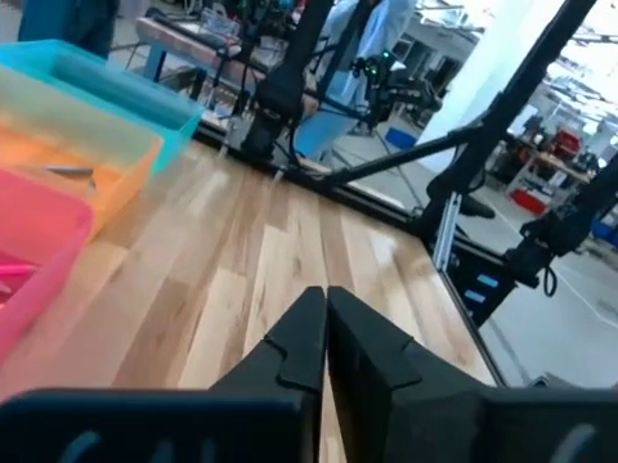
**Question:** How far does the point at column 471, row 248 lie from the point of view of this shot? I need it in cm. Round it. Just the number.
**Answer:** 84

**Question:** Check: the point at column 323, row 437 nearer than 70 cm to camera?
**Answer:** yes

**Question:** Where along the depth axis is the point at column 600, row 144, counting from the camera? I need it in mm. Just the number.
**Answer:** 4418

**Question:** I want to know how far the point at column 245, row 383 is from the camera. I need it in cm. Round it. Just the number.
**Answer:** 6

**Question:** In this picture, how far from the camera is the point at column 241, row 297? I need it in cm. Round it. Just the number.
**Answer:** 42

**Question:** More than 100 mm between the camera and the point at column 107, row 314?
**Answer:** yes

